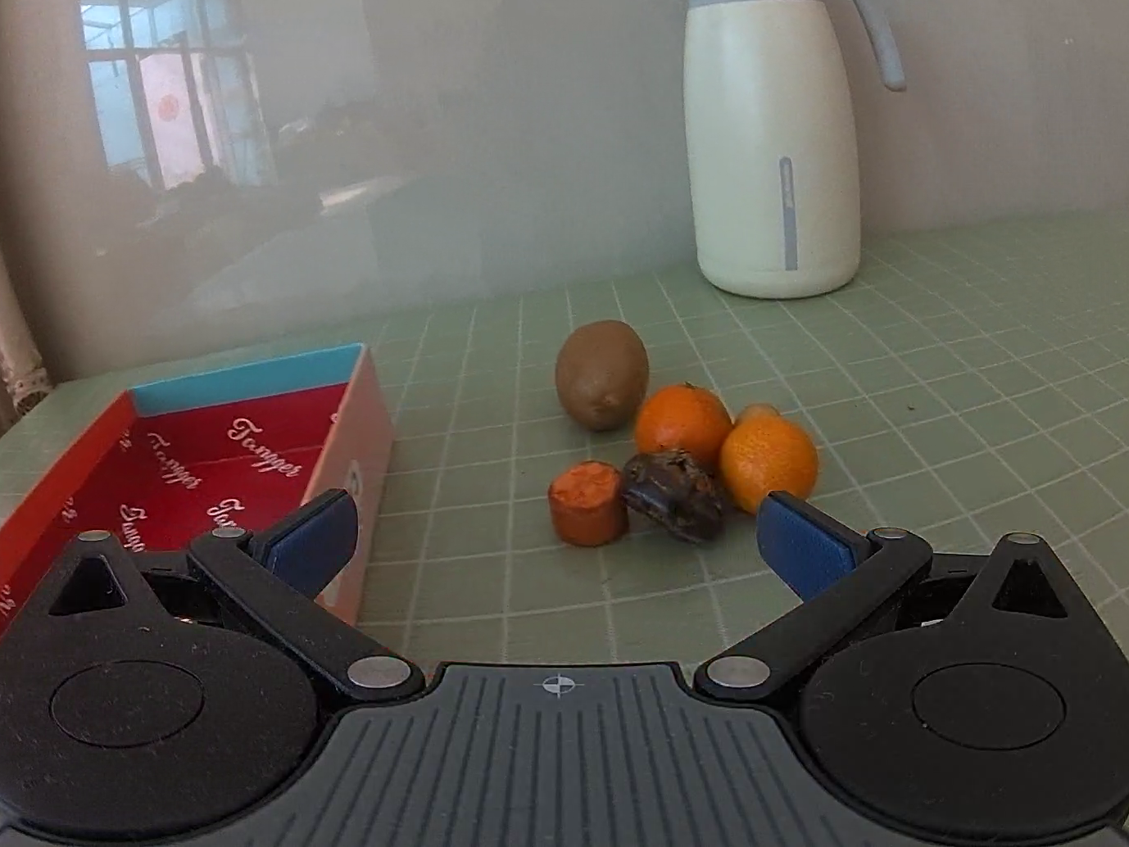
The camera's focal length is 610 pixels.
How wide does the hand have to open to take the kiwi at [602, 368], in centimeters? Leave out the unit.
4
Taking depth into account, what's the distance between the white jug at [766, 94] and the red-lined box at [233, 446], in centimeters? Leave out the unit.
39
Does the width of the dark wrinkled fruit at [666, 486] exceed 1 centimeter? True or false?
true
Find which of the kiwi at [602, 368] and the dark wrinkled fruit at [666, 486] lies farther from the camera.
kiwi
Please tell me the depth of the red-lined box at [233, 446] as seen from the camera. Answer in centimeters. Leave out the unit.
31
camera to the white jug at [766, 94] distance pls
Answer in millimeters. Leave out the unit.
350
